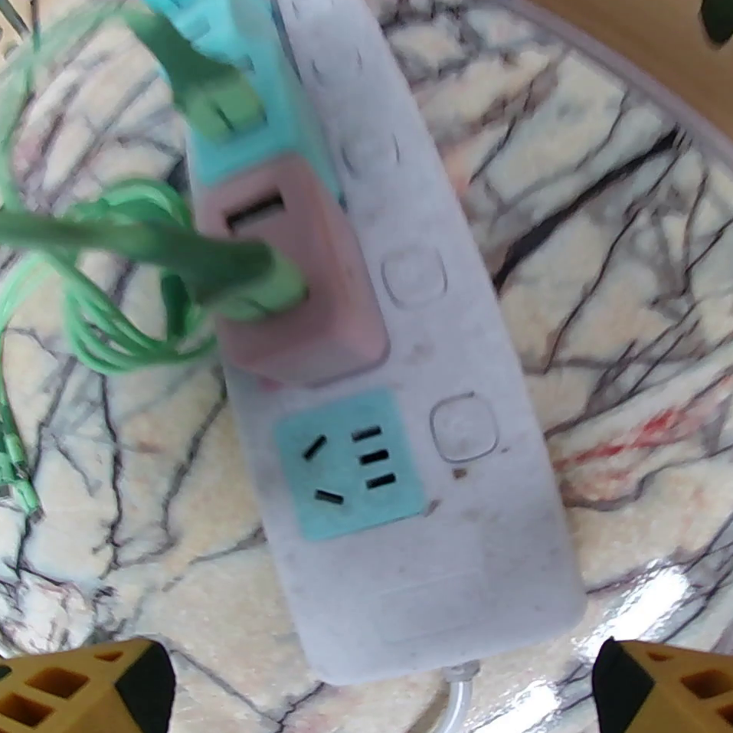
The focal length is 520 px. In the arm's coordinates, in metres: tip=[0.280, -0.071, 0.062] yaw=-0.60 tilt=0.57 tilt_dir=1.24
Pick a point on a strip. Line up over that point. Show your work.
Strip: pixel (481, 525)
Going straight down, the gripper lands at: (422, 587)
Gap right in the image ≈ 0.015 m
Gap up in the image ≈ 0.017 m
Image right, in the arm's axes = (cos(yaw), sin(yaw)) = (cos(-0.60), sin(-0.60)) = (0.825, -0.565)
Image up, in the arm's axes = (-sin(yaw), cos(yaw)) = (0.565, 0.825)
Move = gap right * image right + gap up * image up = 0.015 * (0.825, -0.565) + 0.017 * (0.565, 0.825) = (0.022, 0.006) m
New position = tip + move = (0.280, -0.071) + (0.022, 0.006) = (0.302, -0.065) m
Distance to move = sqrt(0.022^2 + 0.006^2) = 0.023 m
Lined up before moving (within 0.02 m)? 0.023 >= 0.02, so no
